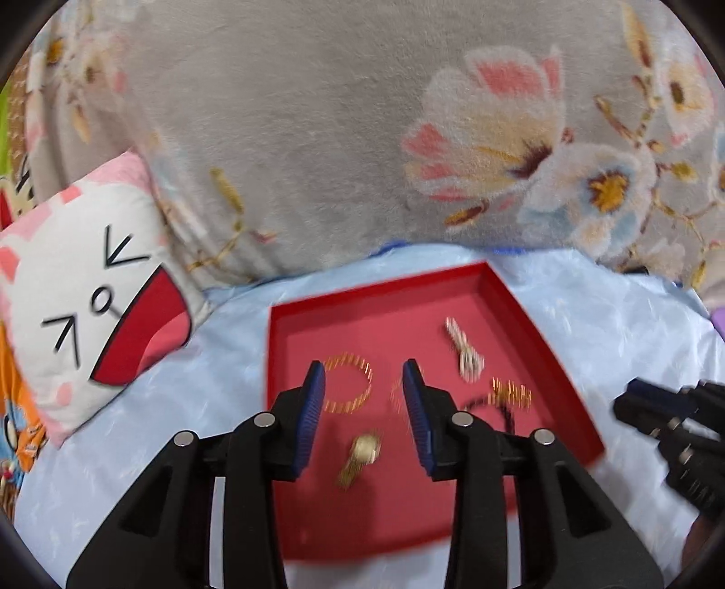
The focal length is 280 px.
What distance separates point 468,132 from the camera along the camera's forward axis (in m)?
0.227

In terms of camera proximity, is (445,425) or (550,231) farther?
(550,231)

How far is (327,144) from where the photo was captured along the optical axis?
259mm

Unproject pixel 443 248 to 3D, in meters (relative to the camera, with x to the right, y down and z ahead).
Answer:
(0.100, -0.056, 0.332)

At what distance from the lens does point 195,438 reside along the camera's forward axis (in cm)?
6.5

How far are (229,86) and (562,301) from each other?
1.473ft

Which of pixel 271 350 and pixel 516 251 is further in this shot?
pixel 516 251

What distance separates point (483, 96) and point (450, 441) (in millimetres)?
272

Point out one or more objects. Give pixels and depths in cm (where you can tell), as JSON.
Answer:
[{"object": "cat-face pillow", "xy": [86, 295]}, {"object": "grey floral blanket", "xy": [363, 136], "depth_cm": 25.0}]

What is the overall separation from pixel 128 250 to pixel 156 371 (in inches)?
6.40

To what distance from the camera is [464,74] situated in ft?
0.594

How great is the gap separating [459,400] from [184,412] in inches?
11.33

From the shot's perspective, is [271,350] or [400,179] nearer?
[271,350]

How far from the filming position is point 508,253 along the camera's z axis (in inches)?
12.03

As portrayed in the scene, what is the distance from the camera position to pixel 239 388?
0.261m

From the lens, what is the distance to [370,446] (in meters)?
0.197

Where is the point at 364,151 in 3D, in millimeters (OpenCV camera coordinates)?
(1, -149, 263)

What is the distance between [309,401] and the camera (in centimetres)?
9.1
